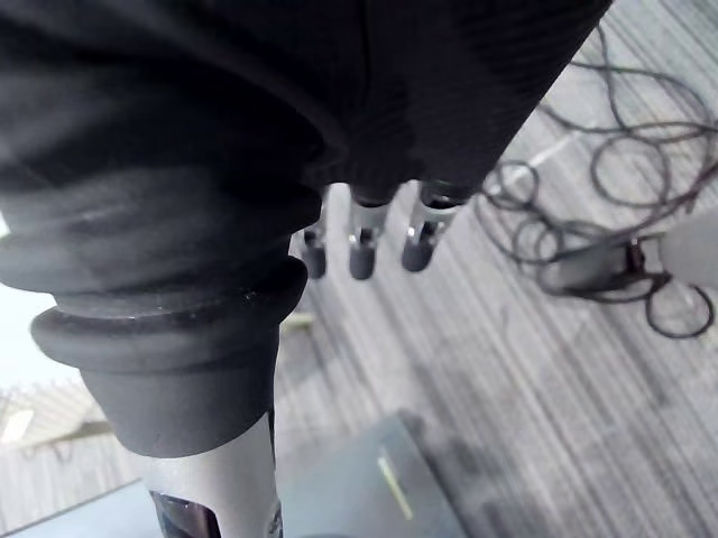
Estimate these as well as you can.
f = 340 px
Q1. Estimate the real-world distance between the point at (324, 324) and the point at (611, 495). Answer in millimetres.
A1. ~574 millimetres

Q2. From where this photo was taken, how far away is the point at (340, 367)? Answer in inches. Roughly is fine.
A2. ~30 inches

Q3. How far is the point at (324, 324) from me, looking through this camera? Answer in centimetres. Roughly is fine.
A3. ~78 centimetres

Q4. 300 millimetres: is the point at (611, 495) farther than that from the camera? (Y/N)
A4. Y

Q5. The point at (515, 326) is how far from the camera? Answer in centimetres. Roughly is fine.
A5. ~56 centimetres

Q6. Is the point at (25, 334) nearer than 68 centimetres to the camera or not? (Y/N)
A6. Y

